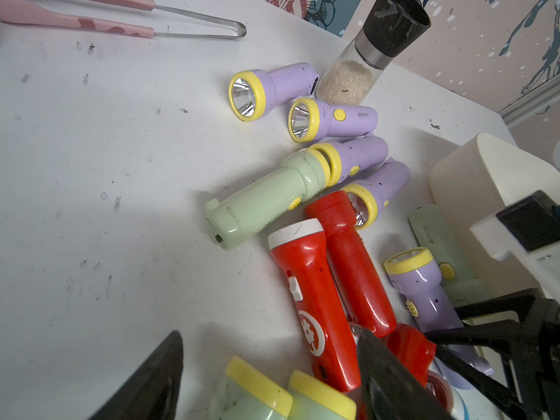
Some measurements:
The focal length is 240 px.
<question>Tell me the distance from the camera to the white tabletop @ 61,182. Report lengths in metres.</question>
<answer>0.164 meters</answer>
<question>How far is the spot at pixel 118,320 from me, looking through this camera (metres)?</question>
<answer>0.151 meters</answer>
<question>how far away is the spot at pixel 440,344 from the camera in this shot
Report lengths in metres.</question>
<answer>0.225 meters</answer>
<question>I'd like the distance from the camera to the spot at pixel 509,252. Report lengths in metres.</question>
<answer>0.184 meters</answer>
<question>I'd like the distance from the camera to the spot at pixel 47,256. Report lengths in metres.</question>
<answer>0.146 meters</answer>
